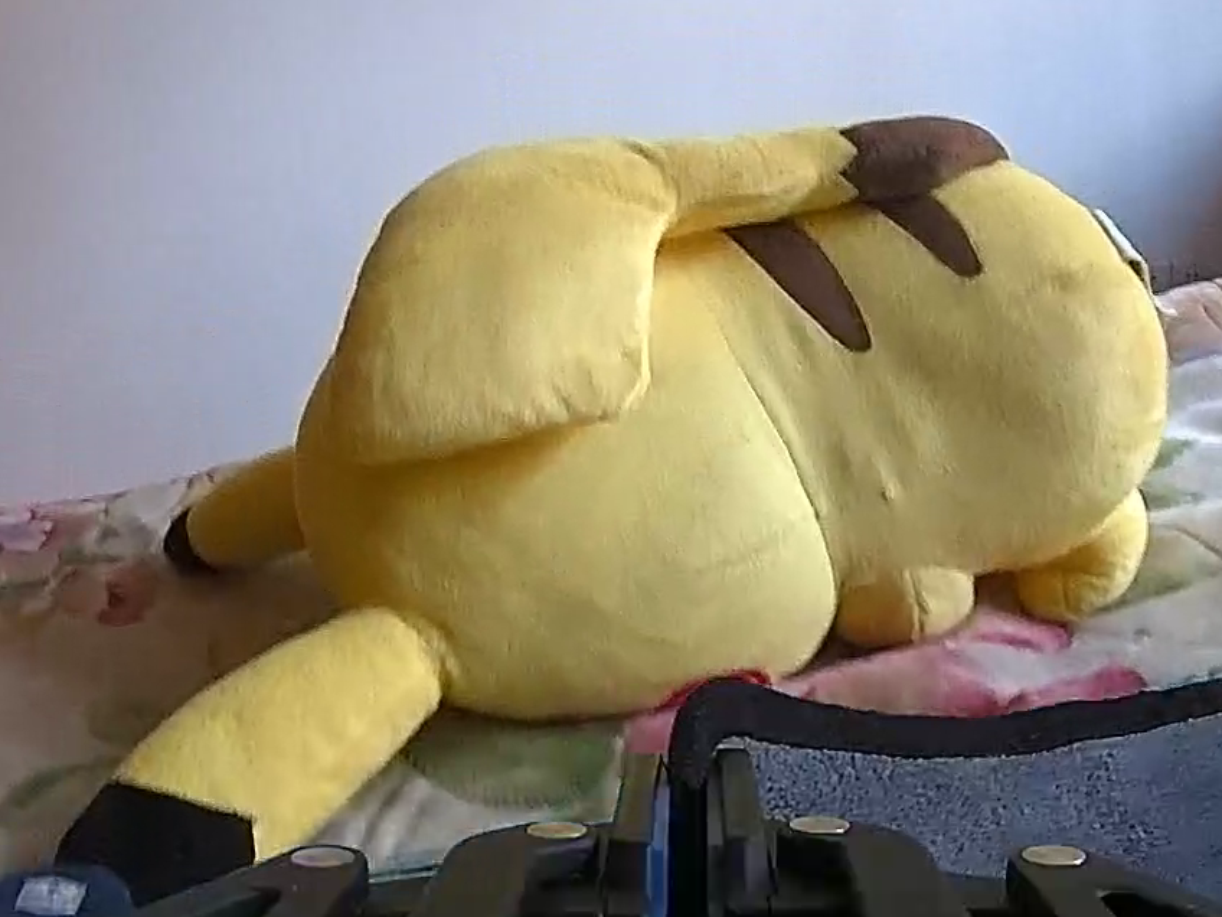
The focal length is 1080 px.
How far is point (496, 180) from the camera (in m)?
0.385
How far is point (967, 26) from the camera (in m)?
1.344
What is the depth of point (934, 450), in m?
0.427
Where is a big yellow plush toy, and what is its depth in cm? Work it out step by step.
Pixel: (716, 426)
Opposite edges: (502, 148), (663, 701)
Apparent size = sqrt((663 - 502)^2 + (701 - 148)^2) = 576 px
Real size ≈ 22.3 cm
Depth = focal length * real size / apparent size = 1080 * 22.3 / 576 = 41.8 cm
